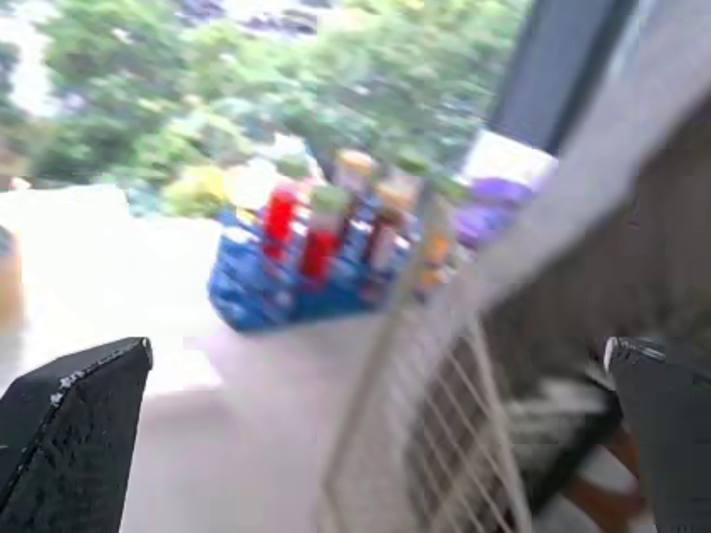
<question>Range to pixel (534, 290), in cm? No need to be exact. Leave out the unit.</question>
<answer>26</answer>
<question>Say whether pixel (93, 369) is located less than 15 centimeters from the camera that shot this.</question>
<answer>Yes.</answer>
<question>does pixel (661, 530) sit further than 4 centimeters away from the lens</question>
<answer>Yes.</answer>
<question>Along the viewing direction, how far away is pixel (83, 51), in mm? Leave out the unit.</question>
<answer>849</answer>
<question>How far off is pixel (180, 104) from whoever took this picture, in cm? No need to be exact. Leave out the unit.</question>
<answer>93</answer>
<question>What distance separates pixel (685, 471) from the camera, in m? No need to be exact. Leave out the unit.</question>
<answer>0.08</answer>
